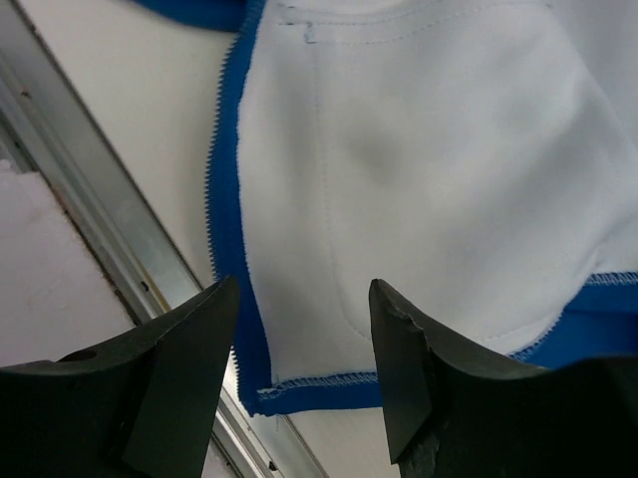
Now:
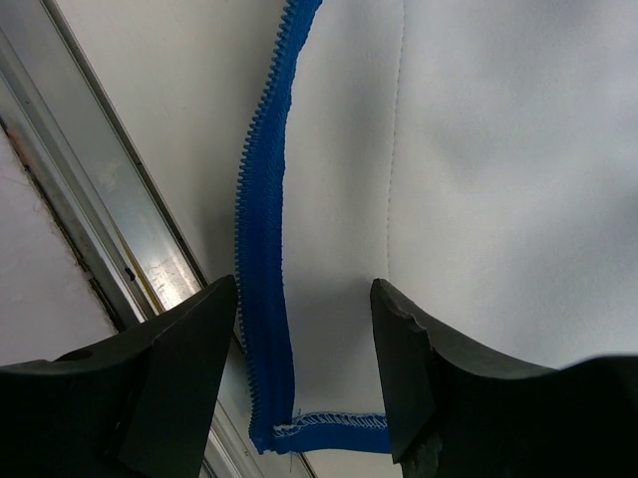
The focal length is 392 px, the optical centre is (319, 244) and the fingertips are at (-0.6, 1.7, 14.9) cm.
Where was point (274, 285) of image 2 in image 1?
[242, 275]
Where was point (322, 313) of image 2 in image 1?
[284, 291]
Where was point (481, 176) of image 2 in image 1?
[397, 175]
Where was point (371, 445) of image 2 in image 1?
[340, 402]
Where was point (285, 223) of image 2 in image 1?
[244, 226]
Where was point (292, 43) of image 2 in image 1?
[230, 98]
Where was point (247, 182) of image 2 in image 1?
[211, 198]
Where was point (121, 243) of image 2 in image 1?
[137, 263]
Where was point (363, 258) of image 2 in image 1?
[311, 246]
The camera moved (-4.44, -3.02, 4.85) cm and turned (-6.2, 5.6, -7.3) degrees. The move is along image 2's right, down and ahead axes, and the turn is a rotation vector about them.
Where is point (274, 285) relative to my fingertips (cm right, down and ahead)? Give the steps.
In image 1: (242, 275)
Lens distortion: small
Corrected for the turn = (242, 275) rotated by (6.2, -5.6, 7.3) degrees = (201, 220)
Disparity in x = 201 − 274 = -73 px
Pixels from centre = 201 − 319 = -118 px
Depth = (focal length × move right − pixels from centre × move ahead) ÷ disparity = (392 × (-4.44) − (-118) × 4.85) ÷ (-73) = (-1740.48 − (-572.3)) ÷ (-73) = -1168.18 ÷ (-73) = 16.0 cm
Right of the camera = (x − centre x) × depth ÷ focal length = (274 − 319) × 16.0 ÷ 392 = -1.8 cm
Down from the camera = (y − centre y) × depth ÷ focal length = (285 − 244) × 16.0 ÷ 392 = 1.7 cm
From the fingertips = (right, down, depth) − fingertips = (-1.8, 1.7, 16.0) − (-0.6, 1.7, 14.9) = (-1.2, 0.0, 1.1) cm
Between the fingers? maybe
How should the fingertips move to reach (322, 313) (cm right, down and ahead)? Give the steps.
In image 1: (284, 291)
Lens distortion: small
Corrected for the turn = (284, 291) rotated by (6.2, -5.6, 7.3) degrees = (242, 241)
Disparity in x = 242 − 322 = -80 px
Pixels from centre = 242 − 319 = -77 px
Depth = (focal length × move right − pixels from centre × move ahead) ÷ disparity = (392 × (-4.44) − (-77) × 4.85) ÷ (-80) = (-1740.48 − (-373.45)) ÷ (-80) = -1367.03 ÷ (-80) = 17.1 cm
Right of the camera = (x − centre x) × depth ÷ focal length = (322 − 319) × 17.1 ÷ 392 = 0.1 cm
Down from the camera = (y − centre y) × depth ÷ focal length = (313 − 244) × 17.1 ÷ 392 = 3.0 cm
From the fingertips = (right, down, depth) − fingertips = (0.1, 3.0, 17.1) − (-0.6, 1.7, 14.9) = (0.7, 1.3, 2.2) cm
Between the fingers? no
